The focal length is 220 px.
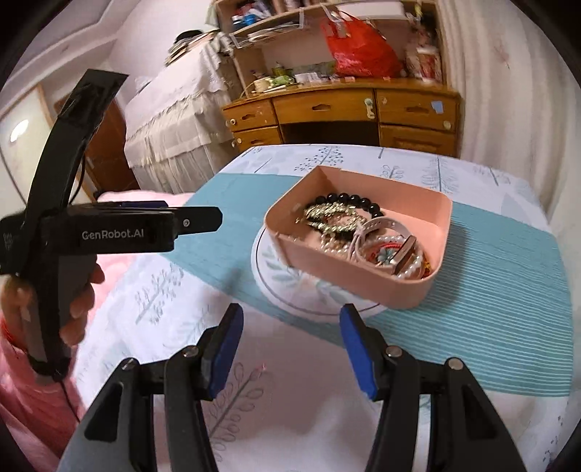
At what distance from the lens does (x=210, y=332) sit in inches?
3.58

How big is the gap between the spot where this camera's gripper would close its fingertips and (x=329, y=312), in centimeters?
7.3

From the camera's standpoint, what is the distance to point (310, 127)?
1.06m

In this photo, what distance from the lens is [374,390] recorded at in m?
0.06

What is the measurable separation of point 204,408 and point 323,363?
0.383 feet

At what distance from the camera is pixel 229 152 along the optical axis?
1289 mm

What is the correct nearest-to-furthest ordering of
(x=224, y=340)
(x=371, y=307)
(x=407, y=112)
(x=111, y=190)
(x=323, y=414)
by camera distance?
(x=224, y=340)
(x=323, y=414)
(x=371, y=307)
(x=407, y=112)
(x=111, y=190)

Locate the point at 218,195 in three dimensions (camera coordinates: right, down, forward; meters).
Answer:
(-0.138, -0.104, 0.396)

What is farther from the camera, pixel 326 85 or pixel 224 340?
pixel 326 85

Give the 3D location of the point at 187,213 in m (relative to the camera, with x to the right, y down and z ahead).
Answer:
(-0.067, -0.024, 0.131)

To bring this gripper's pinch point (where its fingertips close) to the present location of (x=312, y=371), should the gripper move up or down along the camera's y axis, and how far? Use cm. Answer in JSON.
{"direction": "down", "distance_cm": 6.1}

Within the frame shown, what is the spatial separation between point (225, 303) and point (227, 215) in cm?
16.3

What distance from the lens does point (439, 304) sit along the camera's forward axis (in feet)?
0.54

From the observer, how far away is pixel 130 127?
1542mm

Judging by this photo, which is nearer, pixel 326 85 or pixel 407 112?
pixel 407 112

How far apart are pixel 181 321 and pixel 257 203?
20.7cm

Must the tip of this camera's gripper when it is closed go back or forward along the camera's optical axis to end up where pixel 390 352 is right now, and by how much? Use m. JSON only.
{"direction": "back", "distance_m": 0.054}

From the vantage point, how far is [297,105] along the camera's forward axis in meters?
0.87

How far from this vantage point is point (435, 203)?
0.20 m

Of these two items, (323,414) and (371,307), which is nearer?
(323,414)

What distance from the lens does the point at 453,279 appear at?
174 mm

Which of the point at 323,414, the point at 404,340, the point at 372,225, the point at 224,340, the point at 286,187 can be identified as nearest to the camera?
the point at 224,340

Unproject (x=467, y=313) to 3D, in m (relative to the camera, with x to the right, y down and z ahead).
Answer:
(0.159, 0.057, 0.147)

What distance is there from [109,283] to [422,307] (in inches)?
31.02

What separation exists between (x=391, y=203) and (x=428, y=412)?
0.22 meters

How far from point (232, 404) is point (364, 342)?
0.14 m

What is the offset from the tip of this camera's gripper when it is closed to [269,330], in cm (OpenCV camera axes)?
(-2.1, 3.7, 6.3)
